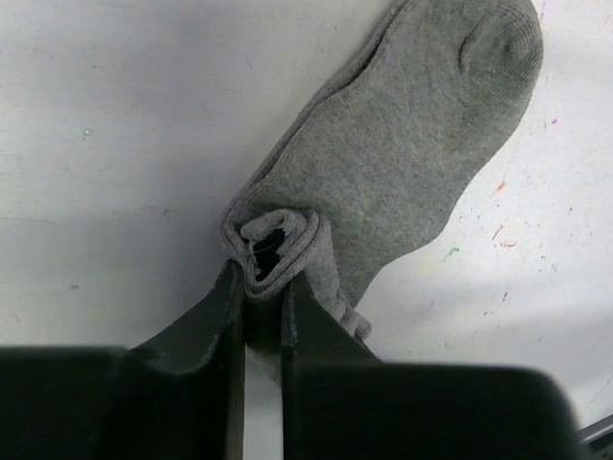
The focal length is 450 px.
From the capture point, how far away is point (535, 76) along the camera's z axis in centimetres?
17.9

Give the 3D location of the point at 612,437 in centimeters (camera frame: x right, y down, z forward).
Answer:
(32.5, 22.0, 49.0)

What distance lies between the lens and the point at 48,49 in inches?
4.19

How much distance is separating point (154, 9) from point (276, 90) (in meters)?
0.043

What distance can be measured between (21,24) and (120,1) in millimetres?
24

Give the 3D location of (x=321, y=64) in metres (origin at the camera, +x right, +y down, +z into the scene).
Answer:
(0.005, -0.054, 0.146)

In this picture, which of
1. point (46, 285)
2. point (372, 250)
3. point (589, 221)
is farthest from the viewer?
point (589, 221)

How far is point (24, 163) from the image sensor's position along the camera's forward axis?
0.374 feet

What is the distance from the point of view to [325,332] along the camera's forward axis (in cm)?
8.9

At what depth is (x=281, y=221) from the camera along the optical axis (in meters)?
0.145

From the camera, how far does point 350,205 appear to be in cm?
16.7

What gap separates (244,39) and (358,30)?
0.041 metres

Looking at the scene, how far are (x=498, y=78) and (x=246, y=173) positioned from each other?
0.104 m

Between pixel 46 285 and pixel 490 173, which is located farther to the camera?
pixel 490 173

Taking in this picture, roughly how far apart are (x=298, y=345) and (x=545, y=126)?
0.642ft

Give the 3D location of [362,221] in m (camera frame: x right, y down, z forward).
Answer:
(0.021, -0.003, 0.173)

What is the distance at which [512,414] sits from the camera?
3.2 cm

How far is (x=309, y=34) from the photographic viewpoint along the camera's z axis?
140mm

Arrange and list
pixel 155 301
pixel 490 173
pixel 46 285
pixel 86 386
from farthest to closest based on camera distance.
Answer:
1. pixel 490 173
2. pixel 155 301
3. pixel 46 285
4. pixel 86 386

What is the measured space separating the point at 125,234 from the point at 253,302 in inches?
1.81

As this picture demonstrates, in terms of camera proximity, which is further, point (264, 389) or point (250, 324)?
point (264, 389)

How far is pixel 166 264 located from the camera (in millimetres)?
148

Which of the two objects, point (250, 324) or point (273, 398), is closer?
point (250, 324)
